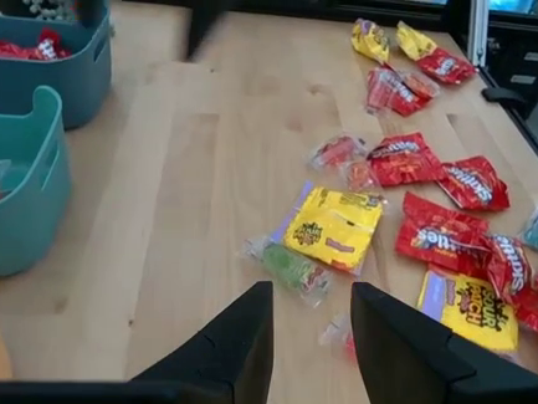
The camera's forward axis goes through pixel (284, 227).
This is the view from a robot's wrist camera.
**If the camera's axes are x forward, y right, z up, what are the coordinates of the yellow candy packet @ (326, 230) relative to the camera, in inches?**
13.3, 1.4, -0.1

